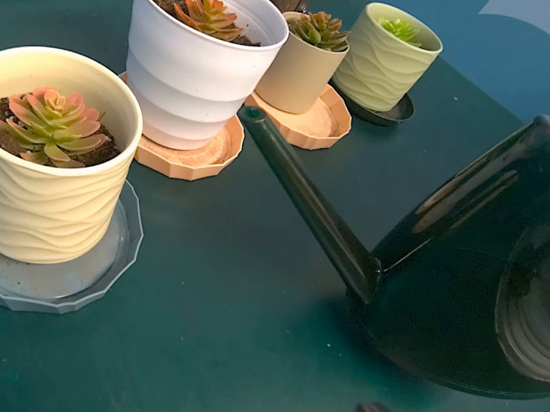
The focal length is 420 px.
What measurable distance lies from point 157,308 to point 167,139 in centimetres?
14.2

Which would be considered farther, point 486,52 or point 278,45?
point 486,52

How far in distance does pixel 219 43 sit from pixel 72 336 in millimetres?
211

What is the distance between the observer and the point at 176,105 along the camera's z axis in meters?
0.33

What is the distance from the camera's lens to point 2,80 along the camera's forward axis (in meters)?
0.22

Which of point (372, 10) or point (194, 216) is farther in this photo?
point (372, 10)

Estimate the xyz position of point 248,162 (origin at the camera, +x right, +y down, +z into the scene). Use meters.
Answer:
(-0.029, -0.040, 0.421)

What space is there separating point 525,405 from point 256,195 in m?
0.26

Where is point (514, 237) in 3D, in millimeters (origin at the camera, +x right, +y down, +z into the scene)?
(113, 13, 258)

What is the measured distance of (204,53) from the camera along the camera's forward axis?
300 millimetres

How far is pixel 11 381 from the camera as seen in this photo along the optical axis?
0.700 ft

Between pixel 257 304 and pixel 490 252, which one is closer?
pixel 490 252

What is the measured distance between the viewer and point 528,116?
0.84 meters

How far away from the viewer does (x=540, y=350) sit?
0.915 ft

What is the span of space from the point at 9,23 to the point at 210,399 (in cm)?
37.6

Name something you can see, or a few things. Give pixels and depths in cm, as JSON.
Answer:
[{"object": "pink-green succulent", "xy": [52, 124], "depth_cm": 22.1}]

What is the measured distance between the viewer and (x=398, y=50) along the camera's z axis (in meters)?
0.54

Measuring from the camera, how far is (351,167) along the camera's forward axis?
0.50m
